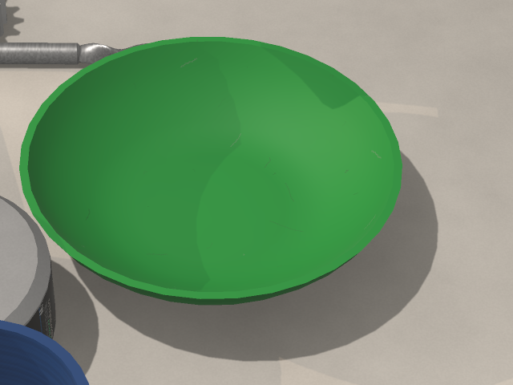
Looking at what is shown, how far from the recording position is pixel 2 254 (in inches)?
18.58

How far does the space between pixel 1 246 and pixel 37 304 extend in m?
0.026

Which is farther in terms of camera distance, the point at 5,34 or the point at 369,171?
the point at 5,34

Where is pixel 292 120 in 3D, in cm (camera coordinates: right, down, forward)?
(1.4, -2.8, 56.0)

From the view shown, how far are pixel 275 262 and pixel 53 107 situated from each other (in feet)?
0.337

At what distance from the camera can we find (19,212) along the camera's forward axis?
1.599ft

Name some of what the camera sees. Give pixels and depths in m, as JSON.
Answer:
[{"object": "bowl", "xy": [211, 169], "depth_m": 0.549}]

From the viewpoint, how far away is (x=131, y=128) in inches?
21.89

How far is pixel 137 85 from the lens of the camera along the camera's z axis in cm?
56.0

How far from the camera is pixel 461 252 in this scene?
20.80 inches

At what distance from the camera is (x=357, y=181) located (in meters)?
0.532

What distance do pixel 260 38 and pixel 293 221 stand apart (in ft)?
0.376

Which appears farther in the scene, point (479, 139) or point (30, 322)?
point (479, 139)

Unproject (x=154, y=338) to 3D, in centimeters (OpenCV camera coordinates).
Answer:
(-3.5, 5.1, 49.4)

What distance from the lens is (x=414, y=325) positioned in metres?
0.502

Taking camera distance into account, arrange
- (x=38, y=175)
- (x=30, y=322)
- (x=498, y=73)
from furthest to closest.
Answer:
(x=498, y=73)
(x=38, y=175)
(x=30, y=322)

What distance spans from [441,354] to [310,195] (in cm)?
8.4

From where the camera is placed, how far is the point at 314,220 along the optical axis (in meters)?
0.530
